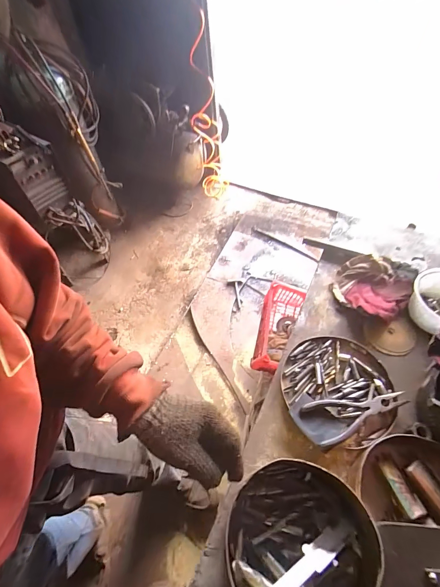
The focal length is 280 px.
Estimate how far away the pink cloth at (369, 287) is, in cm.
65.9
